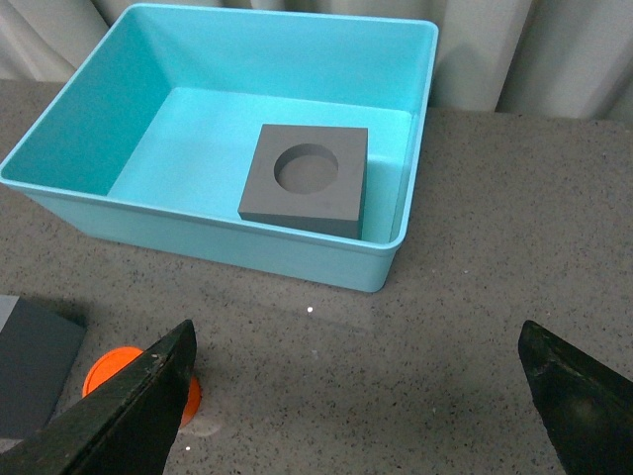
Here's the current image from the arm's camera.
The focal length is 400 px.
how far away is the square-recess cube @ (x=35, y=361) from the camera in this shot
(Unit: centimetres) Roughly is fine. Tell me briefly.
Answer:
Approximately 29cm.
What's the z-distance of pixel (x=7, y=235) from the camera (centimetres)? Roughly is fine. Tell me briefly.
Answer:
40cm, roughly.
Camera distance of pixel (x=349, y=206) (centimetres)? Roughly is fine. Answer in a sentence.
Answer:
That's 29cm.
